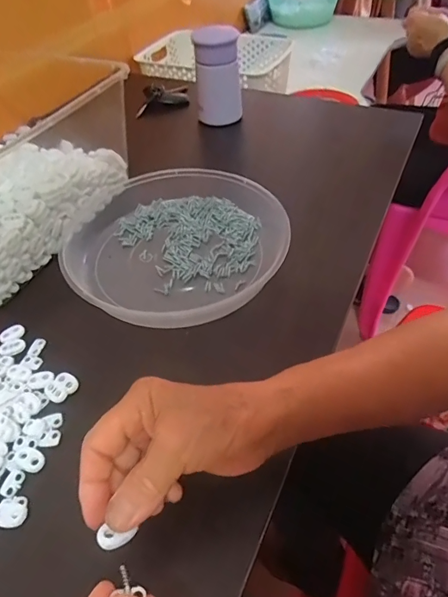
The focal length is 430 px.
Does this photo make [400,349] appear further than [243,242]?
No

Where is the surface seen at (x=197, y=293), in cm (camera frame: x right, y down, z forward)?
(-2.7, -0.5, 43.6)

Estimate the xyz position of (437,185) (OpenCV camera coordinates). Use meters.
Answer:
(0.476, -0.253, 0.954)

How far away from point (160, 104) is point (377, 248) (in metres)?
0.76

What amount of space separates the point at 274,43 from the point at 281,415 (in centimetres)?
99.2

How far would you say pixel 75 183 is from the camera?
47.0cm

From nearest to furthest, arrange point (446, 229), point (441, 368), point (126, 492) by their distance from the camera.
point (126, 492), point (441, 368), point (446, 229)

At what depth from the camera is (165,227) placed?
511 mm

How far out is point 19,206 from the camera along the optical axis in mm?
428

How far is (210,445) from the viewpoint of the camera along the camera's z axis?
0.23 m

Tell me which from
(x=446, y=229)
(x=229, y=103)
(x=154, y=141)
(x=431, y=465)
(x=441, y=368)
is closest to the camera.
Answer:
(x=441, y=368)

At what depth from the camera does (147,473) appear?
0.24 m

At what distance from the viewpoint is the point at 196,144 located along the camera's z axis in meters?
0.78

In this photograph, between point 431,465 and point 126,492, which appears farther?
point 431,465

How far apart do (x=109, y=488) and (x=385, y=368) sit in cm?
19.0

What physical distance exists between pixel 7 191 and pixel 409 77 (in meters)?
1.99

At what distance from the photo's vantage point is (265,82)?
2.865 feet

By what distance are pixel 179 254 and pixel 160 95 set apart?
430 mm

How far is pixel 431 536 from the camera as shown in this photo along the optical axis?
1.086 feet

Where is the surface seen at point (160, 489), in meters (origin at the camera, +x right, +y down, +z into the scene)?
(-0.035, 0.105, 0.236)

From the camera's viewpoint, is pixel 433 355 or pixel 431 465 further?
pixel 431 465

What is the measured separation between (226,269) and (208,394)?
226 mm

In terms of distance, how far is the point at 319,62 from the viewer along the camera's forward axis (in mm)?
1222
